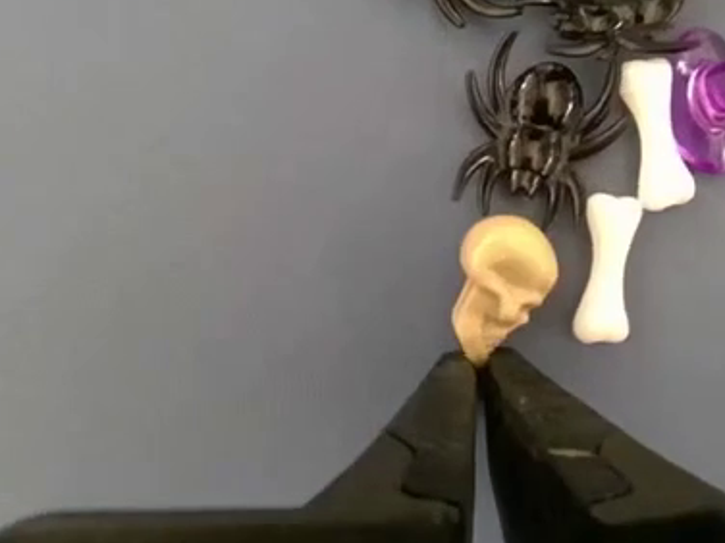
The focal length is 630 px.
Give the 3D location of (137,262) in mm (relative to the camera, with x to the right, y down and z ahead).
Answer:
(-40, -1, 117)

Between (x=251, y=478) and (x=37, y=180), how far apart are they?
0.220ft

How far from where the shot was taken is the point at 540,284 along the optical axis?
0.09 meters

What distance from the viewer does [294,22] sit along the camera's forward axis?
0.369 feet

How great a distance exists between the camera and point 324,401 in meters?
0.11

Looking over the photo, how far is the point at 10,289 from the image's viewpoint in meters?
0.12

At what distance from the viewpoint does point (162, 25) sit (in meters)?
0.12

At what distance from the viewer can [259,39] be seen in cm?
11.3

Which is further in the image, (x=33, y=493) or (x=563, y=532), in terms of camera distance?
(x=33, y=493)

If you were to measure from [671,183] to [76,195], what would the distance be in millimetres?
104

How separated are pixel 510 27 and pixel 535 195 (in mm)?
29

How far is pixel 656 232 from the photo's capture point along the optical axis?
0.10 metres

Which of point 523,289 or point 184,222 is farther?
point 184,222

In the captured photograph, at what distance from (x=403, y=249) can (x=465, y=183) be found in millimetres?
15

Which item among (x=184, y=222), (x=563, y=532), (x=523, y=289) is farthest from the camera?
(x=184, y=222)

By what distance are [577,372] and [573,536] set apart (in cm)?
4.8

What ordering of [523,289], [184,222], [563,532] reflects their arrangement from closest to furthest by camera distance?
[563,532] < [523,289] < [184,222]

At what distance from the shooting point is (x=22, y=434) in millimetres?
120

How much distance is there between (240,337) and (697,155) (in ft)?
0.28

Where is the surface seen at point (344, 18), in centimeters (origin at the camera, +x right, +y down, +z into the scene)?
(-0.3, -4.4, 11.1)

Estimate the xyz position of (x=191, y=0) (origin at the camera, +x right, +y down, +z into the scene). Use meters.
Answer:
(-0.030, -0.048, 0.115)

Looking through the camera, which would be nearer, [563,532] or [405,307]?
[563,532]

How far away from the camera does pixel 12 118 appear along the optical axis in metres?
0.12
